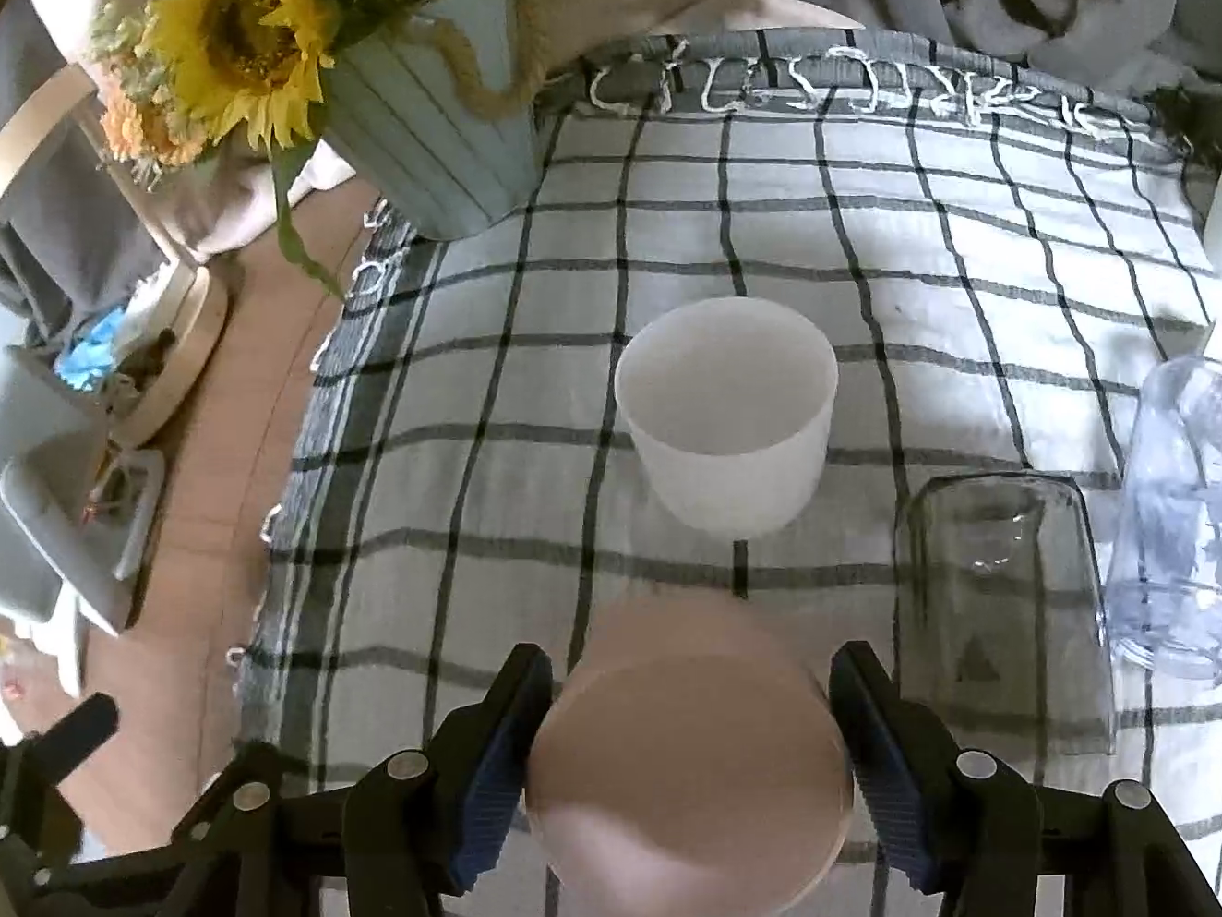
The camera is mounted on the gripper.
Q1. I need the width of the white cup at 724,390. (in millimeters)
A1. ~64 millimeters

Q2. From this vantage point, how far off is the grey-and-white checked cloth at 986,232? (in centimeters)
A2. ~25.8 centimeters

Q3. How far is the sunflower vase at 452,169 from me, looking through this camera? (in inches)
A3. ~10.0 inches

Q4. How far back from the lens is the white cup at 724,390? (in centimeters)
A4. ~16.8 centimeters

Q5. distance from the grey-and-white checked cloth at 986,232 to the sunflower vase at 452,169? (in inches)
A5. ~11.7 inches

